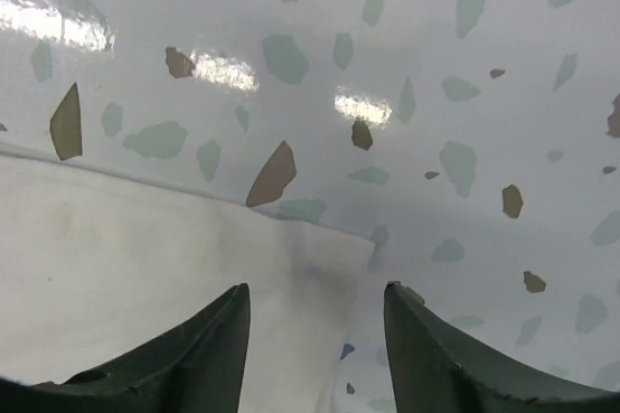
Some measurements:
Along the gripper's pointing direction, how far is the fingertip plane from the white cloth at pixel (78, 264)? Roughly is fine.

2 centimeters

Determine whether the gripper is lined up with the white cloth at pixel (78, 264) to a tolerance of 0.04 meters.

no

